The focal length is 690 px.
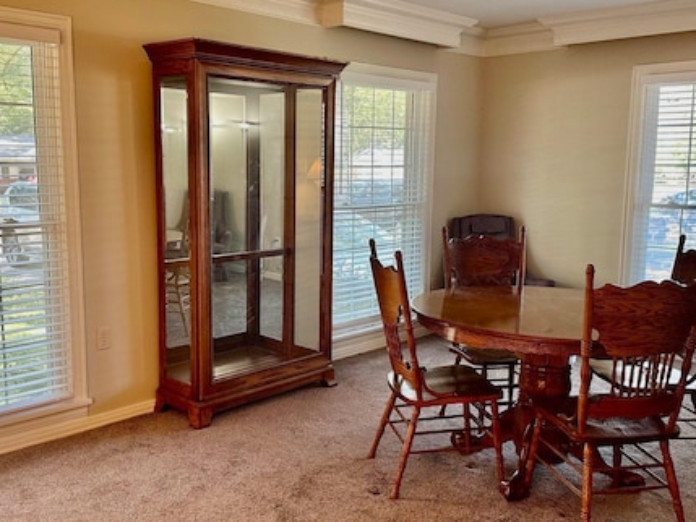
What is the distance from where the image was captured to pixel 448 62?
5357 millimetres

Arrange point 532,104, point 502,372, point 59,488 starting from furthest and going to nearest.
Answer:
point 532,104 → point 502,372 → point 59,488

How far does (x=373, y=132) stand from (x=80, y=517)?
3.18m

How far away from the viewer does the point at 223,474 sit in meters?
2.97

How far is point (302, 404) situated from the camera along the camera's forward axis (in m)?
3.83

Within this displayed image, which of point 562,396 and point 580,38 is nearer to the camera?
point 562,396

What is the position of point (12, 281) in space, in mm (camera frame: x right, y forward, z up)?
(-1550, 3132, -93)

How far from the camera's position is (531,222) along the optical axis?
5.55m

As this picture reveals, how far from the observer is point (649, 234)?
16.3 ft

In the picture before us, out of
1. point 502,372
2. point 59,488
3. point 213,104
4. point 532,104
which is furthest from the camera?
point 532,104

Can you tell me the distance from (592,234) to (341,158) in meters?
2.00

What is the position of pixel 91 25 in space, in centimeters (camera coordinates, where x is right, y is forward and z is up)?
(-123, 327, 113)

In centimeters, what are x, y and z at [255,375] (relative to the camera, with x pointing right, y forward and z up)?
(-50, 375, -62)

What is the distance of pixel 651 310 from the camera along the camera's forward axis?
2.33 m

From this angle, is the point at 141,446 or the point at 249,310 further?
the point at 249,310

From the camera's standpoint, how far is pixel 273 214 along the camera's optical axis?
3904mm

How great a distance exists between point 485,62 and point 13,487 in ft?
15.0

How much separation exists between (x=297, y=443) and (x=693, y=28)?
11.8 feet

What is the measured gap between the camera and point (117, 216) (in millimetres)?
3472

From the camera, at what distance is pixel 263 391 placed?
376 cm

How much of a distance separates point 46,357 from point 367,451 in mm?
1605

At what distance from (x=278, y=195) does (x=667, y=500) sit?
2.40 m

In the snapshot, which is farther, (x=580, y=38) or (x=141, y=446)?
(x=580, y=38)
